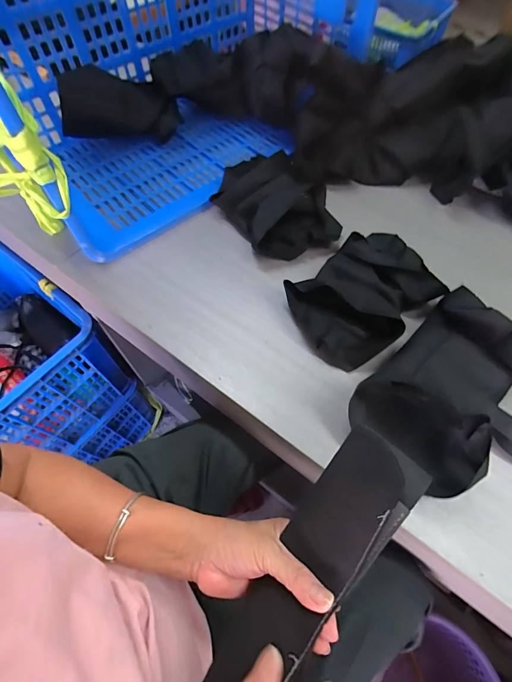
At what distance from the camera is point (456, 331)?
1.466 ft

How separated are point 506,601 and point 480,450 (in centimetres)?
16.0

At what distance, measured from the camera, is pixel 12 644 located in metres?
0.20

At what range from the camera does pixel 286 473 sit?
22.80 inches

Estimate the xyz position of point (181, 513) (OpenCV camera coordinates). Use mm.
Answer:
(-71, 165, 328)

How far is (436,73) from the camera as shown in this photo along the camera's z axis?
0.56 meters

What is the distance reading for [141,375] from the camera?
35.63 inches

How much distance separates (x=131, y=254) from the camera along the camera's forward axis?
562 mm

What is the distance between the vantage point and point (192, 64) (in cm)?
61.0

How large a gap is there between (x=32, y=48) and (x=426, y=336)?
0.72m

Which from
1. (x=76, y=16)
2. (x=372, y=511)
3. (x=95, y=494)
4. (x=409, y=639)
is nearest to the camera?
(x=372, y=511)

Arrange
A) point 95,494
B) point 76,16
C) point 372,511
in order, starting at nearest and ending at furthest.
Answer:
1. point 372,511
2. point 95,494
3. point 76,16

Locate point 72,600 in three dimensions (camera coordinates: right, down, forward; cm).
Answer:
(-13.6, 19.3, 25.6)

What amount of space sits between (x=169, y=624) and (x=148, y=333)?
0.34 m

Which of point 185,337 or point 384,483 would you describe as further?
point 185,337

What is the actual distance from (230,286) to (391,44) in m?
1.31

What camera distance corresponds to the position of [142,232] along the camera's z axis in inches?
21.80

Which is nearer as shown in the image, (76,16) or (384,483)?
(384,483)

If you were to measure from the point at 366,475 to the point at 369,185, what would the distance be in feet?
1.80

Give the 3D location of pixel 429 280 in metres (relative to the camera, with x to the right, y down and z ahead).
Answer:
(0.245, -0.086, 0.484)

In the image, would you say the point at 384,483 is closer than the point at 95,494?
Yes

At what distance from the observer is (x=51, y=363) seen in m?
0.62

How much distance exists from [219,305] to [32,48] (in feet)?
1.57
